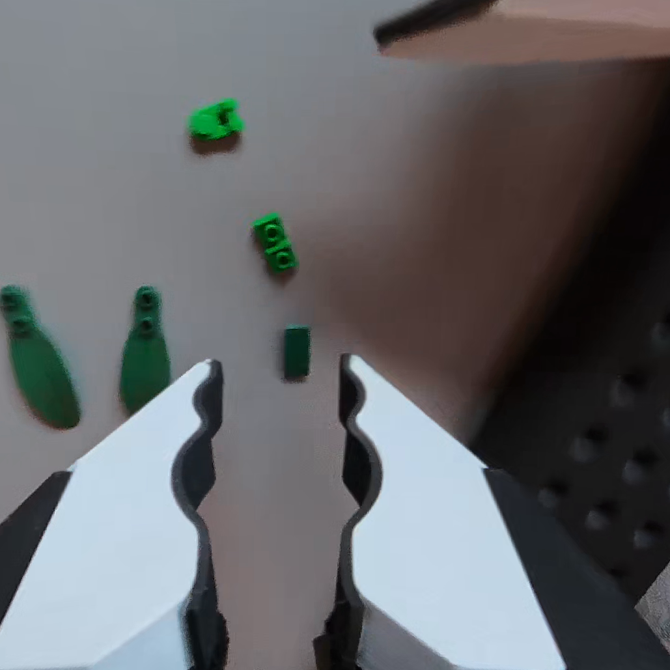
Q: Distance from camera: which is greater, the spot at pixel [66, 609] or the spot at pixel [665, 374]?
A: spot at pixel [665, 374]
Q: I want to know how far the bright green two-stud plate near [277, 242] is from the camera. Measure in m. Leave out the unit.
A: 0.167
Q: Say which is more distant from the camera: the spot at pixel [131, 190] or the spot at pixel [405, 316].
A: spot at pixel [405, 316]
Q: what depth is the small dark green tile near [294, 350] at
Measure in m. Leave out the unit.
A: 0.173
